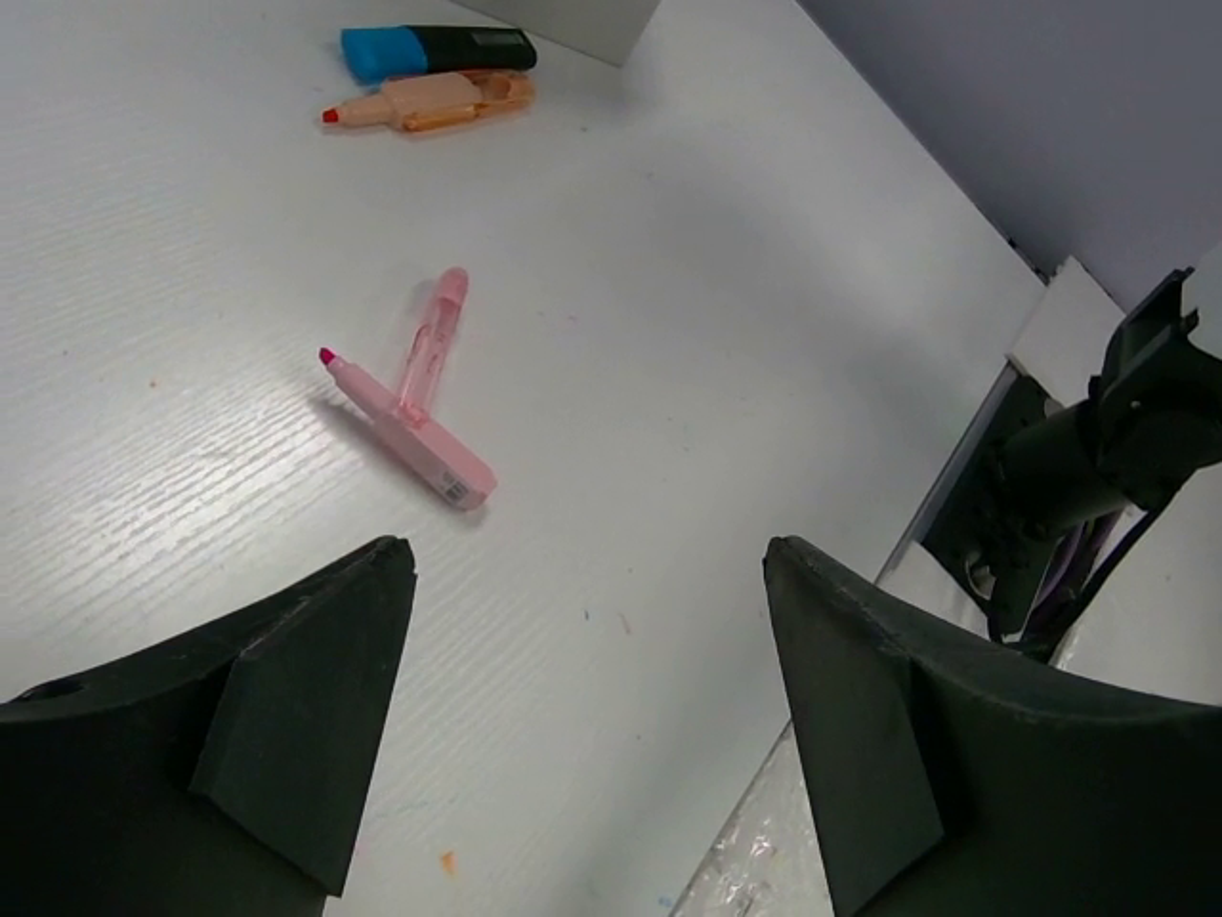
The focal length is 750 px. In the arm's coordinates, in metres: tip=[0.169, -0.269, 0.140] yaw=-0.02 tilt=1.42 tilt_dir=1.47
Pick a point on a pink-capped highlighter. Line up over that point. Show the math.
Pink-capped highlighter: at (426, 447)
Spot straight below the gripper: (428, 688)
Error right in the picture: about -0.015 m
Error up in the picture: about 0.079 m
Picture right, in the arm's axes = (cos(yaw), sin(yaw)) = (cos(-0.02), sin(-0.02)) = (1.000, -0.020)
Picture up, in the arm's axes = (-sin(yaw), cos(yaw)) = (0.020, 1.000)
Move = error right * picture right + error up * picture up = -0.015 * (1.000, -0.020) + 0.079 * (0.020, 1.000) = (-0.013, 0.079) m
New position = tip + move = (0.169, -0.269) + (-0.013, 0.079) = (0.156, -0.190) m
Length of the move = sqrt((-0.013)^2 + 0.079^2) = 0.080 m
Lined up before moving (within 0.02 m)? 0.080 >= 0.02, so no
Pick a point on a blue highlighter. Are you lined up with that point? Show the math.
Blue highlighter: at (379, 56)
Spot straight below the gripper: (428, 688)
Error right in the picture: about -0.062 m
Error up in the picture: about 0.275 m
Picture right, in the arm's axes = (cos(yaw), sin(yaw)) = (cos(-0.02), sin(-0.02)) = (1.000, -0.020)
Picture up, in the arm's axes = (-sin(yaw), cos(yaw)) = (0.020, 1.000)
Move = error right * picture right + error up * picture up = -0.062 * (1.000, -0.020) + 0.275 * (0.020, 1.000) = (-0.057, 0.276) m
New position = tip + move = (0.169, -0.269) + (-0.057, 0.276) = (0.112, 0.007) m
Length of the move = sqrt((-0.057)^2 + 0.276^2) = 0.282 m
Lined up (within 0.02 m)? 0.282 >= 0.02, so no
